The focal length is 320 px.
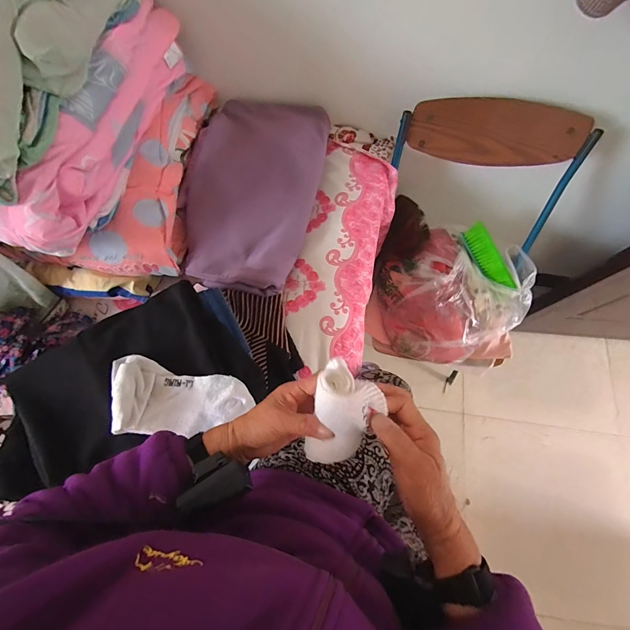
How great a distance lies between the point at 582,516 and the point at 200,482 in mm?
1559

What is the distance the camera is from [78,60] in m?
0.449

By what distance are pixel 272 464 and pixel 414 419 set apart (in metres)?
0.276

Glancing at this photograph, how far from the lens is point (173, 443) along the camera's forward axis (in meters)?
0.351

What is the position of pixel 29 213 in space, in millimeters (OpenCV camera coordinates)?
(-372, -132, 416)

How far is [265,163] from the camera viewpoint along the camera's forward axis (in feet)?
2.188

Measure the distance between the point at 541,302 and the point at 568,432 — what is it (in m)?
0.604

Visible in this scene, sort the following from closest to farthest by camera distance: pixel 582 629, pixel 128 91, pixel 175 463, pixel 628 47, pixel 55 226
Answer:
pixel 175 463
pixel 55 226
pixel 128 91
pixel 628 47
pixel 582 629

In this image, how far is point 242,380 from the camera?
0.500 metres

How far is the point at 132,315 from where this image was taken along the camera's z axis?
1.707ft

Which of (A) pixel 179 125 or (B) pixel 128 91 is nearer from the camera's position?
(B) pixel 128 91

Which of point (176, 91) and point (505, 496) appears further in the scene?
point (505, 496)

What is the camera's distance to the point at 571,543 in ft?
3.922

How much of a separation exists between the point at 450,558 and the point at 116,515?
0.307 m

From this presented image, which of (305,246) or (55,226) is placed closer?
(55,226)

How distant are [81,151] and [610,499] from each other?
1859 millimetres

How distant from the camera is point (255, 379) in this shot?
1.664 ft

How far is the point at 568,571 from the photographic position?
46.07 inches

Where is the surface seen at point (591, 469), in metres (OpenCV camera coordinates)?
(1.072, 0.599, 1.237)

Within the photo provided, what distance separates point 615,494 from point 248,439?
155.8cm

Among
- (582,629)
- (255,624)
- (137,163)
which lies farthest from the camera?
(582,629)

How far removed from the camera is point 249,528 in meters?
0.312

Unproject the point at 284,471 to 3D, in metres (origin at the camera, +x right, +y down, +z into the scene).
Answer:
(-0.044, 0.230, 0.469)
